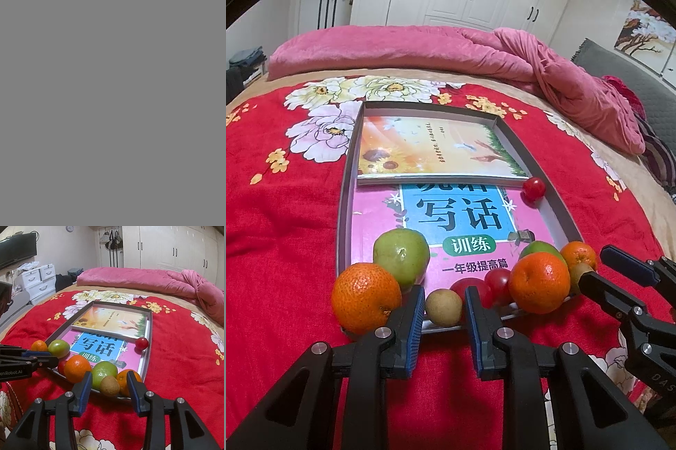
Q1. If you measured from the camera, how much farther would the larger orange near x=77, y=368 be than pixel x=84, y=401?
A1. about 0.058 m

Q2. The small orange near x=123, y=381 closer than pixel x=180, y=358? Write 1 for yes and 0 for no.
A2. 1

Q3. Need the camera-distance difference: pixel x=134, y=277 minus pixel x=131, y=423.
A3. about 0.525 m

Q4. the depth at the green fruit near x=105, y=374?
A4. about 0.150 m

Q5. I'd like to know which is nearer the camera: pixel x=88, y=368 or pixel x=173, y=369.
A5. pixel x=88, y=368

